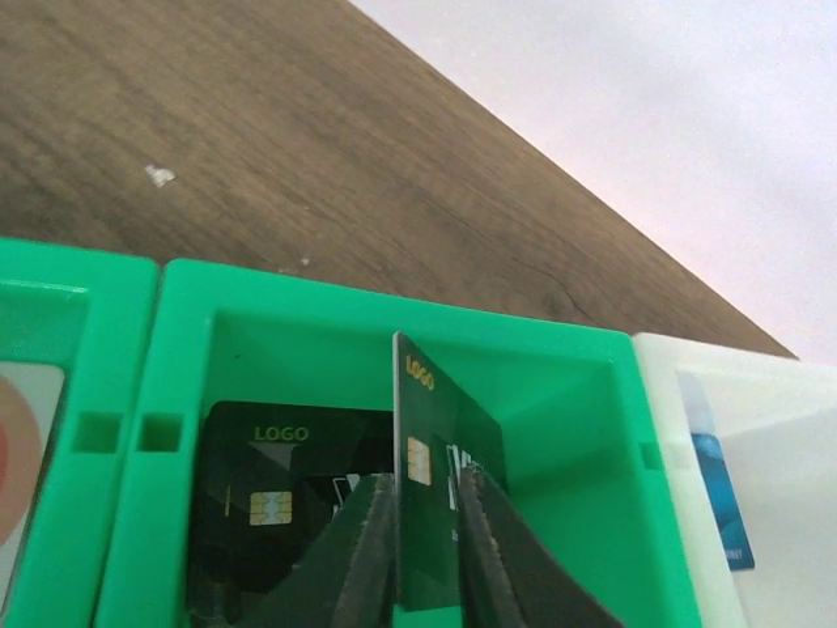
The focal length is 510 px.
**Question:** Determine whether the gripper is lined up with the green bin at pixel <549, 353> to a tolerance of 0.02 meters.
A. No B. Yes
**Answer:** A. No

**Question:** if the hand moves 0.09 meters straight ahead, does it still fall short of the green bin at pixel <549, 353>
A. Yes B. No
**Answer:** B. No

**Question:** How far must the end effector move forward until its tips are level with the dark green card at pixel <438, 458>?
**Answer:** 1.2 centimeters

